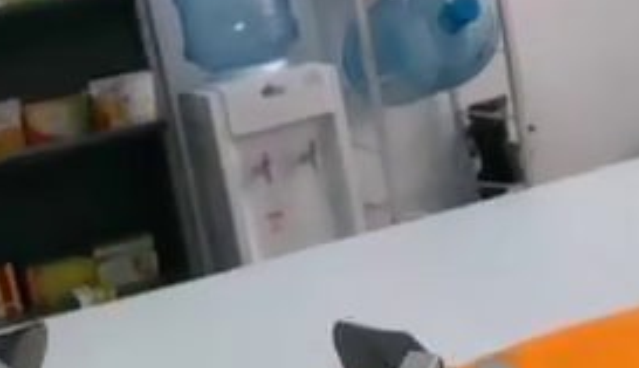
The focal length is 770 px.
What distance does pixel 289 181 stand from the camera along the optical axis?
1.679 metres

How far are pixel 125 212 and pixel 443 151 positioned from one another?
88.3cm

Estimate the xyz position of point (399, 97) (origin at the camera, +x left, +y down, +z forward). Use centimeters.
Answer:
(-17.2, -19.8, 182.0)

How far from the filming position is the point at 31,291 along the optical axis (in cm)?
175.8

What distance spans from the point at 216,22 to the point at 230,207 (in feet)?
1.313

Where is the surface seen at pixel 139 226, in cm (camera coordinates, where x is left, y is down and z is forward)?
(45.0, 10.6, 187.8)

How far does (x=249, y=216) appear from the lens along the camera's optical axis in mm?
1646

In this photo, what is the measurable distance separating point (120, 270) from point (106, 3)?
0.633 metres

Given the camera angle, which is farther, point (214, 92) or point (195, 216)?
point (195, 216)

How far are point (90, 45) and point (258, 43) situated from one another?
43.9cm

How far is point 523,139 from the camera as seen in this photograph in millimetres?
1907

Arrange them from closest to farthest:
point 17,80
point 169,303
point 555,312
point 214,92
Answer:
1. point 555,312
2. point 169,303
3. point 214,92
4. point 17,80

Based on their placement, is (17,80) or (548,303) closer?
(548,303)

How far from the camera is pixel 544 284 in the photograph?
0.556 metres

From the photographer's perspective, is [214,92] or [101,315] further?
[214,92]

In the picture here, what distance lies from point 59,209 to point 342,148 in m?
0.699

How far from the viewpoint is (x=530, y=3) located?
88.06 inches

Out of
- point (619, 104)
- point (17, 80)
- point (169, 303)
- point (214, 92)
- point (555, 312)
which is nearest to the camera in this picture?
point (555, 312)

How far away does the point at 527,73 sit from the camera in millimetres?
2267

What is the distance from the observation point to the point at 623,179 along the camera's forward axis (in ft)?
2.468

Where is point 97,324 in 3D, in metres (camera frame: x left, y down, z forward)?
(0.181, 0.115, 0.610)

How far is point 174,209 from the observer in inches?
73.68

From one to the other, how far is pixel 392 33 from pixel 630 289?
1.272 meters
